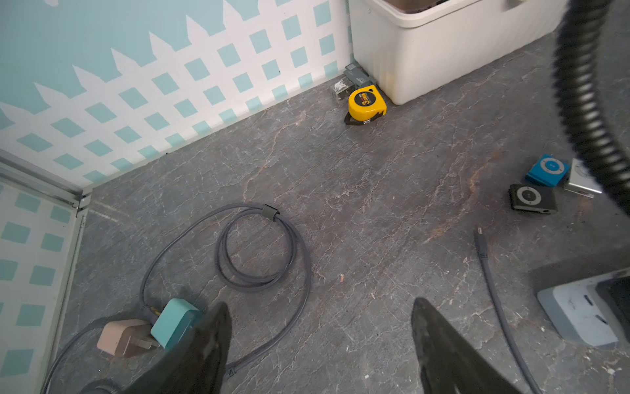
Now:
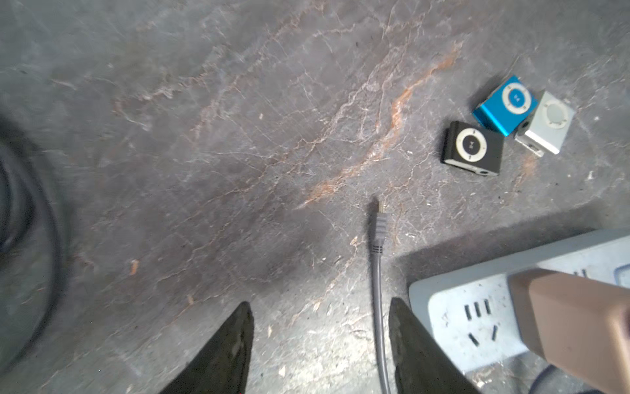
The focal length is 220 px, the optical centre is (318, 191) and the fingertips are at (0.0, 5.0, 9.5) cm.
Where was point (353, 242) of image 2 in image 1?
[465, 261]
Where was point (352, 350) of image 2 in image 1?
[484, 334]
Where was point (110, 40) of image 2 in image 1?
[320, 176]
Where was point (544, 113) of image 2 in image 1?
[578, 171]
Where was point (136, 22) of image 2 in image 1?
[330, 167]
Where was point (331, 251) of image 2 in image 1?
[451, 267]
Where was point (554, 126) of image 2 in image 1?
[591, 177]
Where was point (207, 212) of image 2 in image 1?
[374, 248]
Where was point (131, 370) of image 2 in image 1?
[347, 336]
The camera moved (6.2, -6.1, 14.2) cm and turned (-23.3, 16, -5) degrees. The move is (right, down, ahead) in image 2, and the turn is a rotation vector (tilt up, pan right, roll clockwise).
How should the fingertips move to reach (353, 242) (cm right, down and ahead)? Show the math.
Match in image 1: (465, 261)
Lens distortion: small
With the camera's turn undone = (465, 261) rotated by (23.3, -16, 5) degrees = (382, 174)
Disparity in y = 174 − 242 = -68 px
Pixels from centre = 174 − 191 = -17 px
Depth = (focal length × move down − pixels from centre × move ahead) ÷ disparity = (220 × (-6.1) − (-17) × 14.2) ÷ (-68) = (-1342 − (-241.4)) ÷ (-68) = -1100.6 ÷ (-68) = 16.2 cm
Right of the camera ≈ 2.6 cm
Down from the camera ≈ 3.6 cm
Offset = (right, down, depth) − fingertips = (2.6, 3.6, 16.2) − (0.0, 5.0, 9.5) = (2.6, -1.4, 6.7) cm
If I closed now, would that point be between the fingertips? no
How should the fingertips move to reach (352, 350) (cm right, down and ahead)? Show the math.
Match in image 1: (484, 334)
Lens distortion: small
With the camera's turn undone = (484, 334) rotated by (23.3, -16, 5) degrees = (381, 226)
Disparity in y = 226 − 350 = -124 px
Pixels from centre = 226 − 191 = 35 px
Depth = (focal length × move down − pixels from centre × move ahead) ÷ disparity = (220 × (-6.1) − 35 × 14.2) ÷ (-124) = (-1342 − 497) ÷ (-124) = -1839 ÷ (-124) = 14.8 cm
Right of the camera ≈ 2.3 cm
Down from the camera ≈ 10.1 cm
Offset = (right, down, depth) − fingertips = (2.3, 10.1, 14.8) − (0.0, 5.0, 9.5) = (2.3, 5.1, 5.3) cm
If I closed now, would that point be between the fingertips? no
